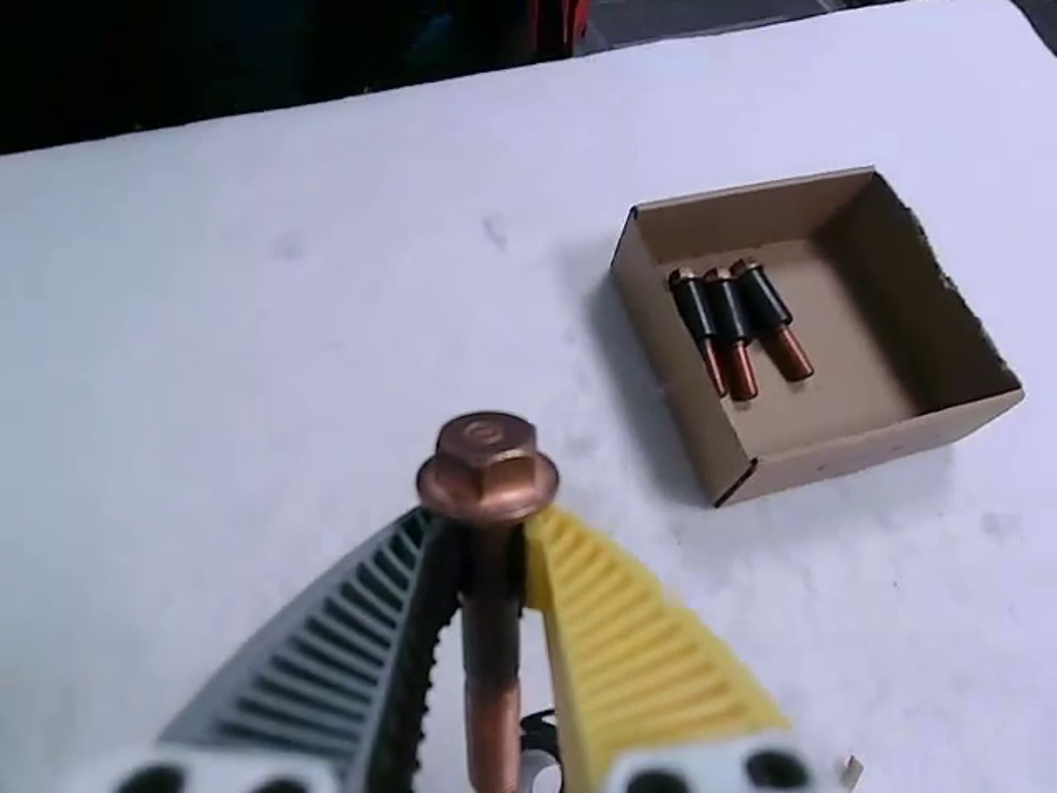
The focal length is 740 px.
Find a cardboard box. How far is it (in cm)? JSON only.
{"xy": [912, 375], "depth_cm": 41.0}
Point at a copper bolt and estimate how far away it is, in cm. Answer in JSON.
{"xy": [486, 479], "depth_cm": 11.4}
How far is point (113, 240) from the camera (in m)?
0.390
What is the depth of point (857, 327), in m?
0.421
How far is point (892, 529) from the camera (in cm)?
36.6
